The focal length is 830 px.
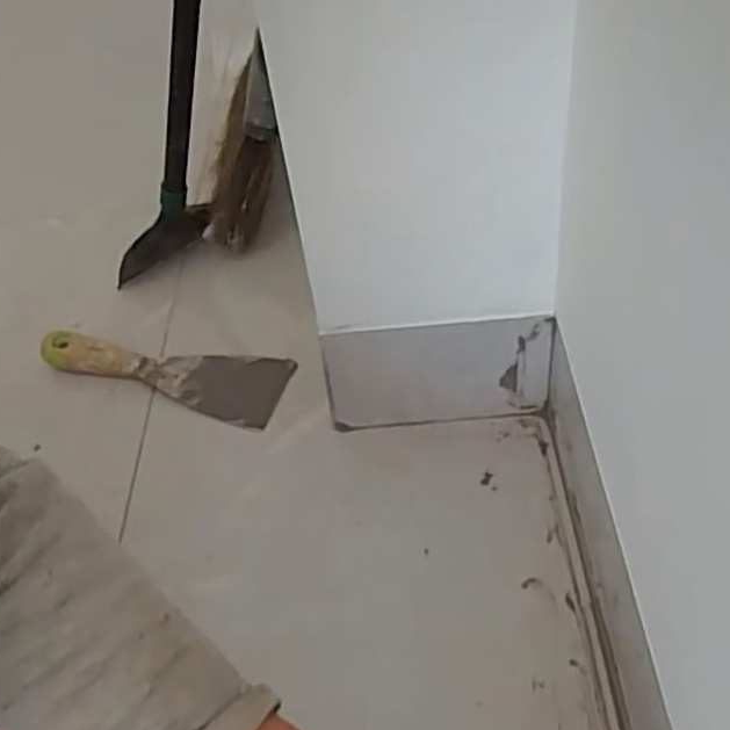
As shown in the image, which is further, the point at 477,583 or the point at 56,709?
the point at 477,583

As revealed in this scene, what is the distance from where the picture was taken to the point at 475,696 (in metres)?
0.472

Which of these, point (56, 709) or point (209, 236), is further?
point (209, 236)

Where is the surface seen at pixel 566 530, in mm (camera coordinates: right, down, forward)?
(131, 107, 536)

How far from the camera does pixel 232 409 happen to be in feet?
2.067

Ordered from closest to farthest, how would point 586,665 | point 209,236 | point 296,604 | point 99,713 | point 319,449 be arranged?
point 99,713 < point 586,665 < point 296,604 < point 319,449 < point 209,236

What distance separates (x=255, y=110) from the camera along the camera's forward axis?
71.6cm

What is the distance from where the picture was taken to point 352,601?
52.4 cm

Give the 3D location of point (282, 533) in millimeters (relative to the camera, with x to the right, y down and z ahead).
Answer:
(-55, 113, 563)

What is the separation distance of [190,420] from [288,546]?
137mm

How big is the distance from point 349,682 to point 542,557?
14.1 centimetres

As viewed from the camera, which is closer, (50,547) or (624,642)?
(50,547)

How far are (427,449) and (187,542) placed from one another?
0.581 feet

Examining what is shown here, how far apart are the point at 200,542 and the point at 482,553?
0.189 metres

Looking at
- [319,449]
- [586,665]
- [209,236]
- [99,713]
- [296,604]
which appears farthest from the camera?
[209,236]

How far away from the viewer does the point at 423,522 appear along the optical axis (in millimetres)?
554

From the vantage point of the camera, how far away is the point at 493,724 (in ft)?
1.512

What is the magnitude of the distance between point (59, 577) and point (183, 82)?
0.408 metres

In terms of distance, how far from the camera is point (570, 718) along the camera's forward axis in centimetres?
45.7

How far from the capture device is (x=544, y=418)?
23.51 inches

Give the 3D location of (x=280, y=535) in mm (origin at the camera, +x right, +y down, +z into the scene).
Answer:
(-57, 115, 562)

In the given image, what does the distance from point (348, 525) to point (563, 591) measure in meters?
0.146

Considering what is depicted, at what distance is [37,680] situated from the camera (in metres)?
0.319
